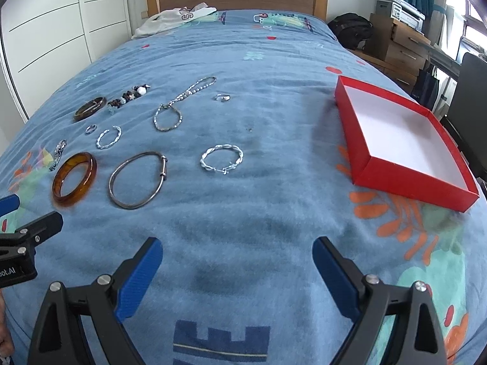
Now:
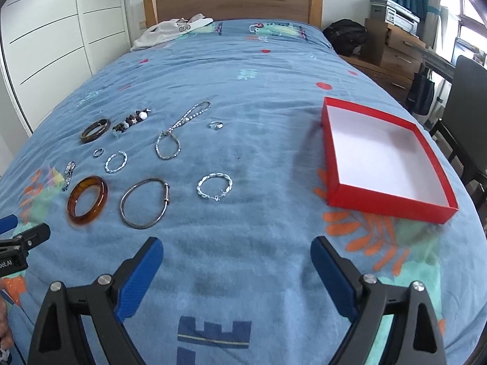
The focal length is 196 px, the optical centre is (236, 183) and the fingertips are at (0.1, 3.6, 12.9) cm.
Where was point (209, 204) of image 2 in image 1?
[216, 178]
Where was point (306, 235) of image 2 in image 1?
[333, 215]
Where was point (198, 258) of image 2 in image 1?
[201, 244]
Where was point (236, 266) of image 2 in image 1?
[250, 255]
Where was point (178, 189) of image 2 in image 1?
[178, 162]
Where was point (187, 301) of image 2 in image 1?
[185, 301]
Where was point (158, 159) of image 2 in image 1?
[156, 131]
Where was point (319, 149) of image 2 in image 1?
[337, 127]
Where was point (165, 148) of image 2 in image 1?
[164, 120]
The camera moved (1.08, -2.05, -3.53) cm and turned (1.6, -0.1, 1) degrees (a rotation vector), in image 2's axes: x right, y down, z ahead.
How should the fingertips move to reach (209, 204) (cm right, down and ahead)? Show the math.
Match in image 1: (216, 178)
Lens distortion: small
With the camera's turn undone = (216, 178) rotated by (-1.6, 0.1, -1) degrees = (216, 184)
Shift in y = 184 - 204 = -20 px
Pixels from centre = 184 - 183 = 1 px
Depth = (focal length * move down - pixels from centre * move ahead) / shift = (196 * (-2.05) - 1 * (-3.53)) / (-20) = (-401.8 - (-3.53)) / (-20) = -398.27 / (-20) = 19.9 cm
Right of the camera = (x - centre x) * depth / focal length = (209 - 236) * 19.9 / 196 = -2.7 cm
Down from the camera = (y - centre y) * depth / focal length = (204 - 183) * 19.9 / 196 = 2.1 cm
Offset = (right, down, depth) - fingertips = (-2.7, 2.1, 19.9) - (0.1, 3.6, 12.9) = (-2.8, -1.5, 7.0) cm
Between the fingers? no
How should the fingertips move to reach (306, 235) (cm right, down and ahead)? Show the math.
Match in image 1: (333, 215)
Lens distortion: too large to triangulate
Estimated depth: about 17.2 cm
Right of the camera: about 6.6 cm
Down from the camera: about 4.9 cm
Offset = (right, down, depth) - fingertips = (6.6, 4.9, 17.2) - (0.1, 3.6, 12.9) = (6.5, 1.3, 4.3) cm
Between the fingers? no
